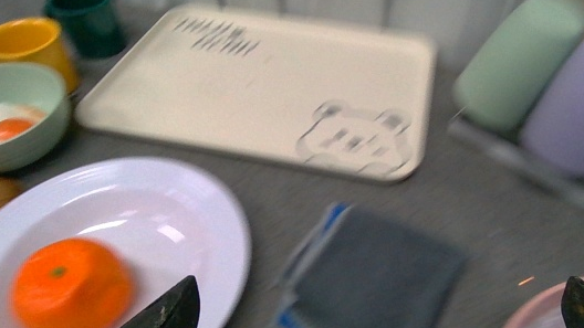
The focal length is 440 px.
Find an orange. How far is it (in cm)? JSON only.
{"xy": [72, 288], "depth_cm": 28.8}
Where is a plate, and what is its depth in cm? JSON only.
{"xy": [173, 220], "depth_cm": 38.9}
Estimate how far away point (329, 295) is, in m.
0.34
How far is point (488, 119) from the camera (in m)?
0.42
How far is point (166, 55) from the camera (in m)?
0.57
